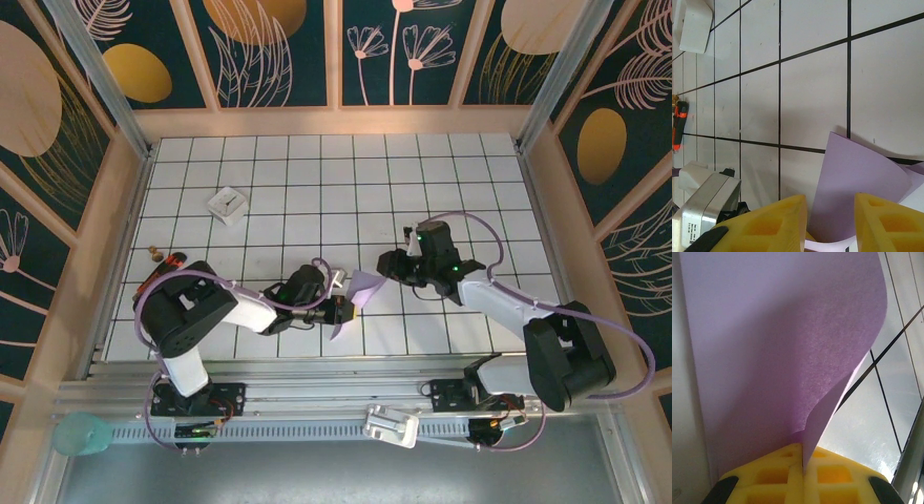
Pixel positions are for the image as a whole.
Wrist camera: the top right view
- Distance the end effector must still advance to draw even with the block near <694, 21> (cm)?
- 33.7 centimetres.
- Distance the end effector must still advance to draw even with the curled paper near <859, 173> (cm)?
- 6.8 centimetres.
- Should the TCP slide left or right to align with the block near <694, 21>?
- Left.
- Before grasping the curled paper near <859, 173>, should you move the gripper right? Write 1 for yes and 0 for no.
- 1
